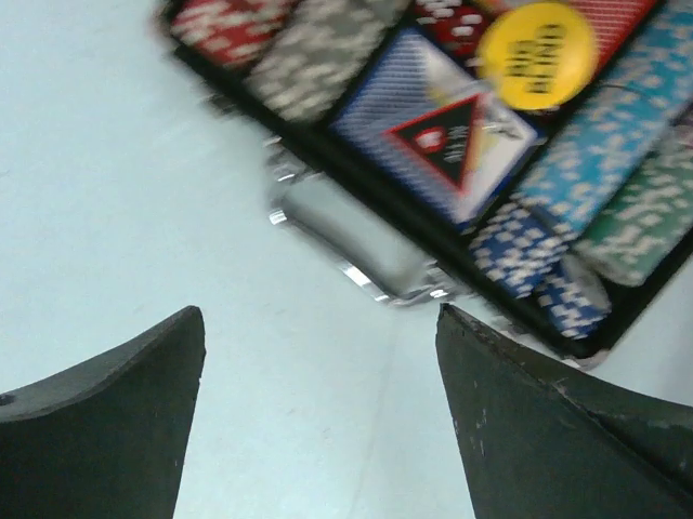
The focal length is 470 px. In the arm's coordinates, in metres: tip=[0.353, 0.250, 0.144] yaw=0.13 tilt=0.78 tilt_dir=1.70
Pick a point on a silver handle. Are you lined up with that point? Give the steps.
Silver handle: pixel (352, 233)
Going straight down, the gripper lands at: (321, 266)
Error right in the picture ≈ 0.019 m
Error up in the picture ≈ 0.021 m
Picture right, in the arm's axes = (cos(yaw), sin(yaw)) = (cos(0.13), sin(0.13)) = (0.992, 0.130)
Picture up, in the arm's axes = (-sin(yaw), cos(yaw)) = (-0.130, 0.992)
Move = error right * picture right + error up * picture up = 0.019 * (0.992, 0.130) + 0.021 * (-0.130, 0.992) = (0.016, 0.023) m
Target = tip + move = (0.353, 0.250) + (0.016, 0.023) = (0.369, 0.273) m
Distance to move = sqrt(0.016^2 + 0.023^2) = 0.028 m
Lined up (within 0.02 m)? 0.028 >= 0.02, so no
